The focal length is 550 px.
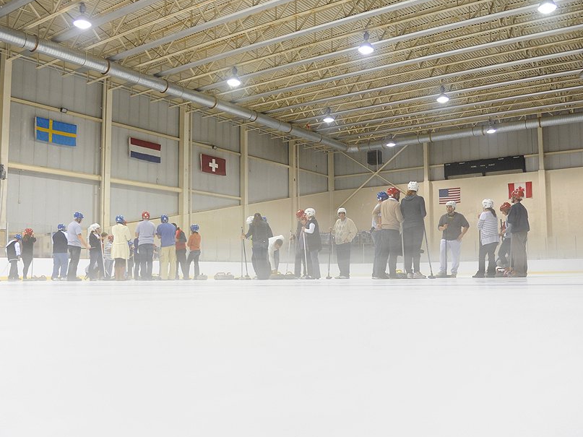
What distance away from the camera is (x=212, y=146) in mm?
23005

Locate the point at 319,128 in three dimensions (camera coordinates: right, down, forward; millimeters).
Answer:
(1331, -4220, 25959)

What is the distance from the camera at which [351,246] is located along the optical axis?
11498 millimetres

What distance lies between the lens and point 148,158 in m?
20.4

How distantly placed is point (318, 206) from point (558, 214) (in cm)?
1131

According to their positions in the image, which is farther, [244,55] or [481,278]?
[244,55]

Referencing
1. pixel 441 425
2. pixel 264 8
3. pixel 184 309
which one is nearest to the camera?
pixel 441 425

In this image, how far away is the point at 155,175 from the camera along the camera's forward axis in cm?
2064

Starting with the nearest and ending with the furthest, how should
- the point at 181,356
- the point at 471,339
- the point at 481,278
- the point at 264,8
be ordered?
the point at 181,356, the point at 471,339, the point at 481,278, the point at 264,8

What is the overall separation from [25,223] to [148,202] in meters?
4.77

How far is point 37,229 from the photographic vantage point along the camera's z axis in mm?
15602

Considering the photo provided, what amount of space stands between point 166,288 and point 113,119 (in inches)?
596

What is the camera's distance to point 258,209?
24847 millimetres

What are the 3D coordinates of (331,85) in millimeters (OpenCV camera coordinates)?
(1525, -4973, 20797)

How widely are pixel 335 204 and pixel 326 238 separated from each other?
1678 cm

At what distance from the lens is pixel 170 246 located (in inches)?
521

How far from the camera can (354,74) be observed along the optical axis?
18.6m

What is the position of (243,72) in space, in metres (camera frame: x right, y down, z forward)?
(-1.71, -5.25, 20.11)

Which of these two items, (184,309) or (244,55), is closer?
(184,309)

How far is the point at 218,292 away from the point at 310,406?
3814mm

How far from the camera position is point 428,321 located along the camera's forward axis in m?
1.71

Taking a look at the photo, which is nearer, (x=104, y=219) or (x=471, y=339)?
(x=471, y=339)

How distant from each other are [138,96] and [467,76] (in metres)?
11.9
